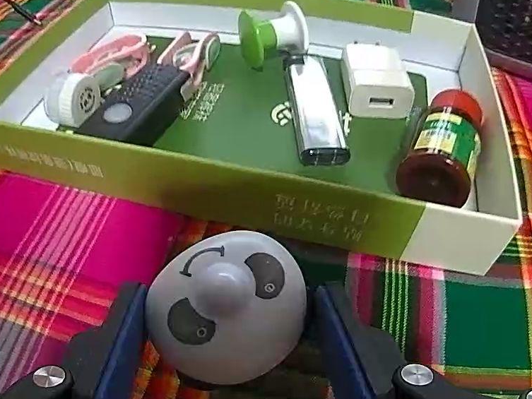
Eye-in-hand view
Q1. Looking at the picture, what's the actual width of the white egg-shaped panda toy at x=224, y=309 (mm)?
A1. It's about 44 millimeters across.

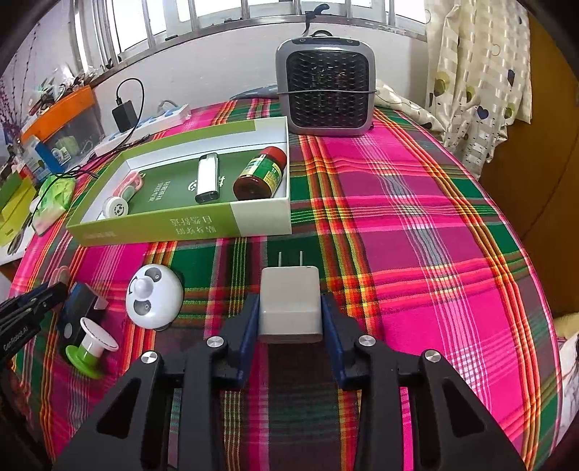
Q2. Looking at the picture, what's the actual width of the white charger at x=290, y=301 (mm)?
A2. It's about 31 millimeters across.

